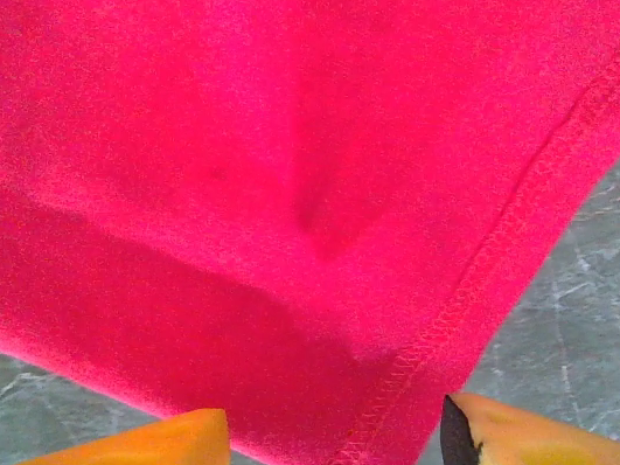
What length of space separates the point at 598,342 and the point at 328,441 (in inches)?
3.05

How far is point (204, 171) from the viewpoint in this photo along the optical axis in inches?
4.16

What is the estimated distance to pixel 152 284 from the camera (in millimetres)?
108

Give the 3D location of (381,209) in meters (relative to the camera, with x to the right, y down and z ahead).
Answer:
(0.017, -0.005, 0.110)

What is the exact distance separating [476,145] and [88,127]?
8.9 cm

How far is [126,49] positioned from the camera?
0.102 m

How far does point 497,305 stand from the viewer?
0.115 meters

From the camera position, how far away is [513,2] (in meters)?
0.106

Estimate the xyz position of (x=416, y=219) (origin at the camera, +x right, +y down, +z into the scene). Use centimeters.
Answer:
(2.6, -0.3, 11.0)

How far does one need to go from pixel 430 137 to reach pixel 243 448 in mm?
89

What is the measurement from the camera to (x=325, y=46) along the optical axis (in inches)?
4.13

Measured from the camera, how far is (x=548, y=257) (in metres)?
0.116

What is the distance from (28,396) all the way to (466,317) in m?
0.108

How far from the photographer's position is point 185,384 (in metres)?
0.110

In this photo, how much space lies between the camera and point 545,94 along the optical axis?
0.358ft

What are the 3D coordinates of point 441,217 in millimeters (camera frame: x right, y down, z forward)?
(32, -4, 111)

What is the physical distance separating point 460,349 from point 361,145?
0.057 metres

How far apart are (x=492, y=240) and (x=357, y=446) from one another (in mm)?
62
